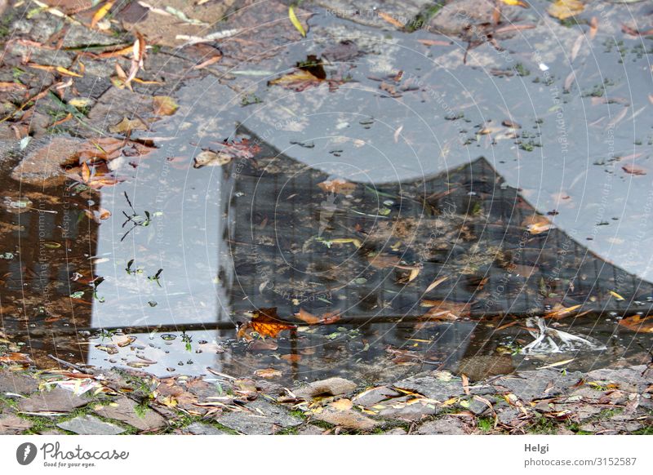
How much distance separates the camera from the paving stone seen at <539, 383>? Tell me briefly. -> About 1144 millimeters.
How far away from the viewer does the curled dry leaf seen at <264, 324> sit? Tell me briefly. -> 1048 millimeters or so.
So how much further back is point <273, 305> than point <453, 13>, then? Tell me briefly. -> Roughly 155 millimeters farther from the camera.
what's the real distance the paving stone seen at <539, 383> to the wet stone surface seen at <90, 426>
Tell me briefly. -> roughly 702 millimeters
